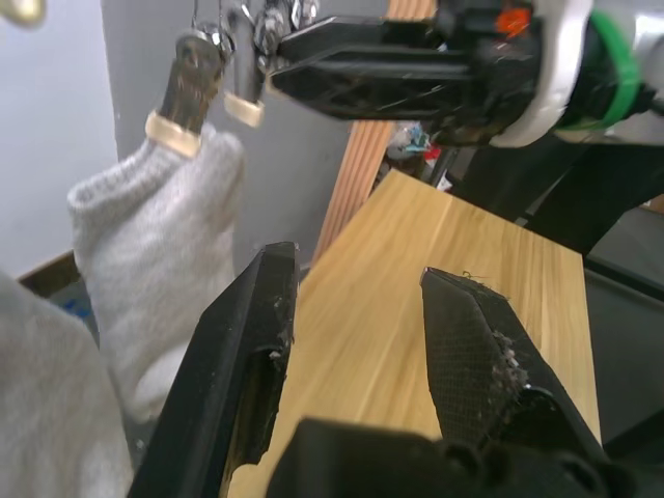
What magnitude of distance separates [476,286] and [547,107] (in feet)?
0.31

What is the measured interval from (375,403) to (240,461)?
27.3 centimetres

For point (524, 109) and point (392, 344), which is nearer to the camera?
point (524, 109)

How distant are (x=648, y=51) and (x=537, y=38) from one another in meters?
0.06

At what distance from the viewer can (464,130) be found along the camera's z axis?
5.90 inches

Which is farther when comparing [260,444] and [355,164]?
[355,164]

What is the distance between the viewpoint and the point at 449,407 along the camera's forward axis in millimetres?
78

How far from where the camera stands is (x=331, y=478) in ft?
0.15

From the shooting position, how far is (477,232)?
48.8 centimetres

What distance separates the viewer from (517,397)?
6.1cm

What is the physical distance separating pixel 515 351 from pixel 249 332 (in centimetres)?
4.3

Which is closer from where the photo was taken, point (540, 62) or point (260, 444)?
point (260, 444)

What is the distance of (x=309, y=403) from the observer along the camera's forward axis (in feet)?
1.03

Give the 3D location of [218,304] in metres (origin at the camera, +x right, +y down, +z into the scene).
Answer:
(-0.020, 0.010, 0.073)

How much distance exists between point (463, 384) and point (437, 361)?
0.01 metres

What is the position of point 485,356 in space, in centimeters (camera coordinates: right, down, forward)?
(2.6, 1.8, 6.9)

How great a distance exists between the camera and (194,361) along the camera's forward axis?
6.2 centimetres

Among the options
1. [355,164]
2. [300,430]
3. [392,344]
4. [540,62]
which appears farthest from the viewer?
[355,164]

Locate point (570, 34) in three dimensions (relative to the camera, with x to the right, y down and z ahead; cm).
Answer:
(7.9, -7.1, 13.4)

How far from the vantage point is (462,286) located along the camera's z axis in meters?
0.08

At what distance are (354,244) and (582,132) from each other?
11.86 inches

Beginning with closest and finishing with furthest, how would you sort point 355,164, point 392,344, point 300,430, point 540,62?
1. point 300,430
2. point 540,62
3. point 392,344
4. point 355,164

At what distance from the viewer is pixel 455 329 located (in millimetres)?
81
